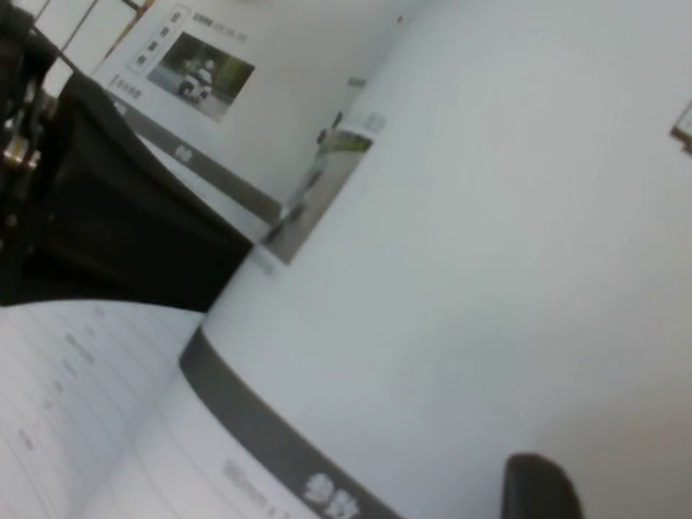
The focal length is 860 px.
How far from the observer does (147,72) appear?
0.308 metres

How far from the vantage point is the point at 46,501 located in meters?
0.246

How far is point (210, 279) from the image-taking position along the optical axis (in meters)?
0.237

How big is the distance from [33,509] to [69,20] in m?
0.196

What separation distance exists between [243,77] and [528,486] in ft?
0.646

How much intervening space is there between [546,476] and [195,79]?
0.216 m

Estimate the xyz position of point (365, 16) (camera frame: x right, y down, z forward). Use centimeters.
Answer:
(0.5, -6.9, 24.9)

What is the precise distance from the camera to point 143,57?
12.38 inches

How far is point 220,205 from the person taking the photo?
25.5cm

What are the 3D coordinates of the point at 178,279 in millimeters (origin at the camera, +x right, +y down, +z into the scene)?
(-46, 5, 235)

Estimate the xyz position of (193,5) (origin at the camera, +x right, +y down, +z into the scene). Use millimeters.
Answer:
(-53, -89, 307)

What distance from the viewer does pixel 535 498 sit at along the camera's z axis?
100mm

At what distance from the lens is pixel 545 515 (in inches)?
3.77

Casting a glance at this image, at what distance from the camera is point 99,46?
339 millimetres

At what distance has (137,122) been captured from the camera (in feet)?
0.984
